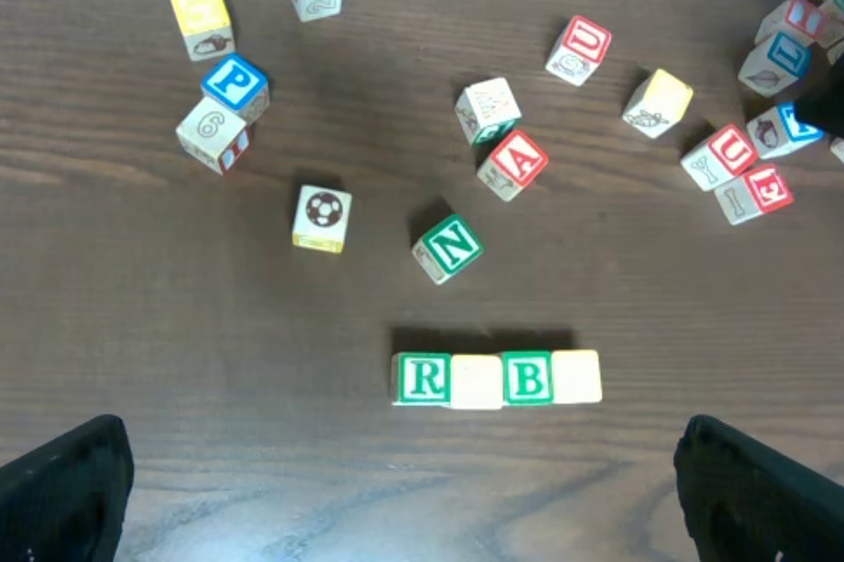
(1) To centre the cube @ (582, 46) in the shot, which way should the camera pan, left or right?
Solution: Right.
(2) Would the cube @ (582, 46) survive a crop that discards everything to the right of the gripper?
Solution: No.
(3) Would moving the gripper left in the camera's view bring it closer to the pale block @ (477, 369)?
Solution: No.
